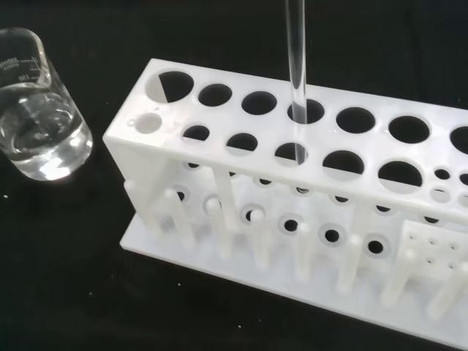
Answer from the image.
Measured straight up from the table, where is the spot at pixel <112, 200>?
About 0 mm
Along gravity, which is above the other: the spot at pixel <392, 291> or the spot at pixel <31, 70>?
The spot at pixel <31, 70>
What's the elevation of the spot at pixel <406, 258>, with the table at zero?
About 55 mm
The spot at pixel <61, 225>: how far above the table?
About 0 mm
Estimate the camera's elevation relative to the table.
About 283 mm
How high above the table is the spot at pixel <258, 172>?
About 88 mm
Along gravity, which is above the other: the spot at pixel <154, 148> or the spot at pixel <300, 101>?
The spot at pixel <300, 101>
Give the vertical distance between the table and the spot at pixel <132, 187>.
About 70 mm
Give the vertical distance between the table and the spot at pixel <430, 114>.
About 89 mm
